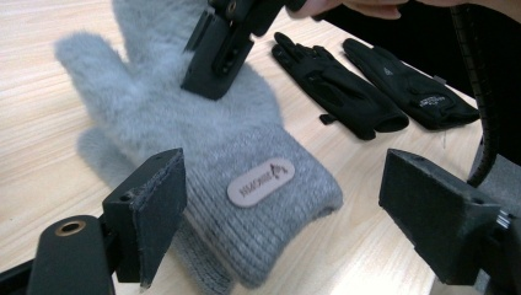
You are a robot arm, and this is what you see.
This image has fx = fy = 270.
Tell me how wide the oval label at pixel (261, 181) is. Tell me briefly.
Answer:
About 14 millimetres, judging by the image.
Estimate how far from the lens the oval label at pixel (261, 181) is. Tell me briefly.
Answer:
Somewhere near 121 millimetres.
